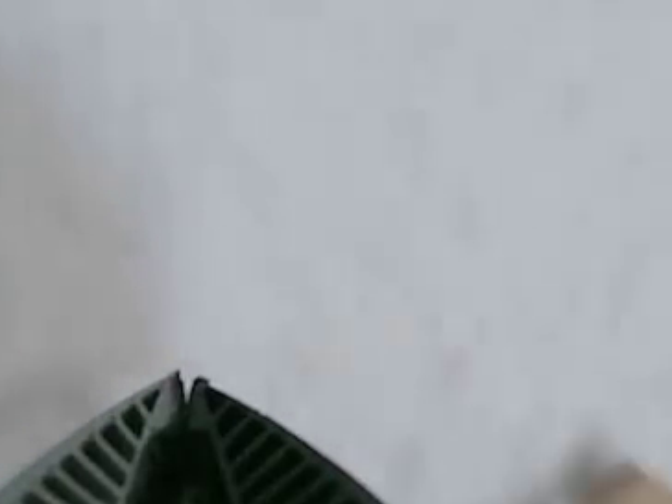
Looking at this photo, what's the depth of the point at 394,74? 5.8in
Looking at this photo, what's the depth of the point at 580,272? 6.3in
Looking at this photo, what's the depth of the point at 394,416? 5.7in
